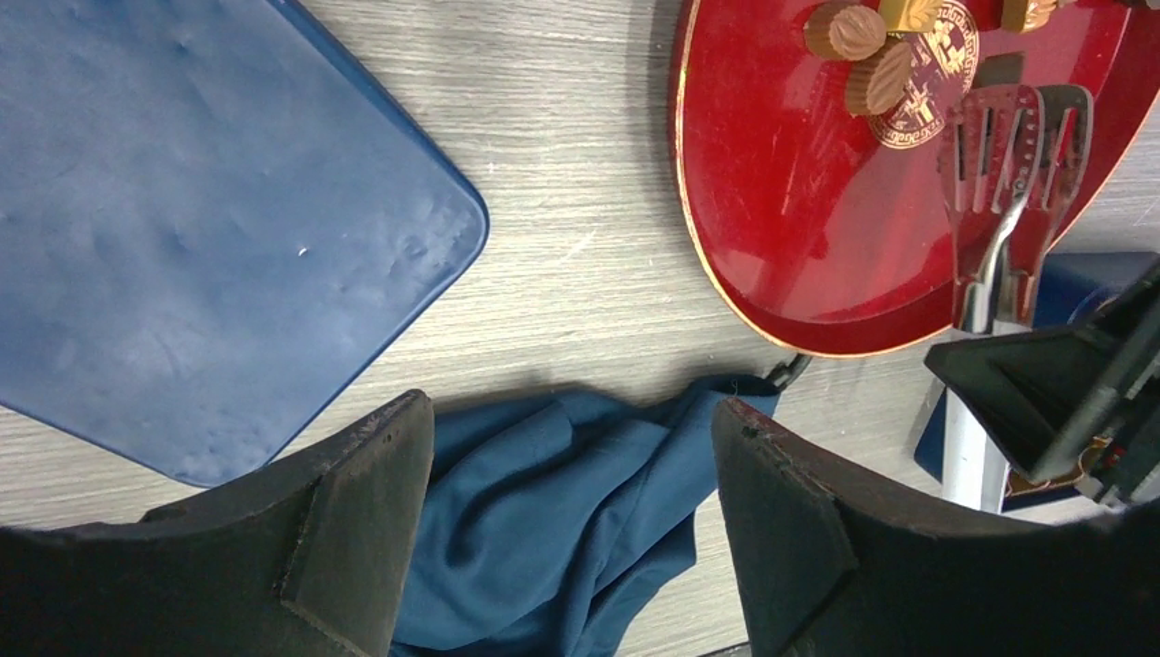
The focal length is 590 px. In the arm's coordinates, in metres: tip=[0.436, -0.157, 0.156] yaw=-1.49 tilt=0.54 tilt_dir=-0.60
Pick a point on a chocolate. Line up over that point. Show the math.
Chocolate: at (851, 30)
Where the gripper would land: (470, 252)
Gap right in the image: about 0.174 m
Gap up in the image: about 0.086 m
Image right, in the arm's axes = (cos(yaw), sin(yaw)) = (cos(-1.49), sin(-1.49)) = (0.081, -0.997)
Image up, in the arm's axes = (-sin(yaw), cos(yaw)) = (0.997, 0.081)
Move = gap right * image right + gap up * image up = 0.174 * (0.081, -0.997) + 0.086 * (0.997, 0.081) = (0.100, -0.167) m
New position = tip + move = (0.436, -0.157) + (0.100, -0.167) = (0.536, -0.324) m
Distance to move = sqrt(0.100^2 + (-0.167)^2) = 0.195 m
Already lined up (within 0.02 m)? 0.195 >= 0.02, so no
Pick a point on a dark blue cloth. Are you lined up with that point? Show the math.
Dark blue cloth: at (573, 475)
Where the gripper would land: (470, 252)
Gap right in the image: about 0.039 m
Gap up in the image: about -0.117 m
Image right, in the arm's axes = (cos(yaw), sin(yaw)) = (cos(-1.49), sin(-1.49)) = (0.081, -0.997)
Image up, in the arm's axes = (-sin(yaw), cos(yaw)) = (0.997, 0.081)
Move = gap right * image right + gap up * image up = 0.039 * (0.081, -0.997) + (-0.117) * (0.997, 0.081) = (-0.113, -0.048) m
New position = tip + move = (0.436, -0.157) + (-0.113, -0.048) = (0.323, -0.205) m
Distance to move = sqrt((-0.113)^2 + (-0.048)^2) = 0.123 m
Lined up (within 0.02 m)? 0.123 >= 0.02, so no
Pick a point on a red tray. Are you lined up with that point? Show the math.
Red tray: at (807, 181)
Where the gripper would land: (470, 252)
Gap right in the image: about 0.180 m
Gap up in the image: about 0.016 m
Image right, in the arm's axes = (cos(yaw), sin(yaw)) = (cos(-1.49), sin(-1.49)) = (0.081, -0.997)
Image up, in the arm's axes = (-sin(yaw), cos(yaw)) = (0.997, 0.081)
Move = gap right * image right + gap up * image up = 0.180 * (0.081, -0.997) + 0.016 * (0.997, 0.081) = (0.031, -0.178) m
New position = tip + move = (0.436, -0.157) + (0.031, -0.178) = (0.467, -0.335) m
Distance to move = sqrt(0.031^2 + (-0.178)^2) = 0.181 m
Lined up (within 0.02 m)? 0.181 >= 0.02, so no
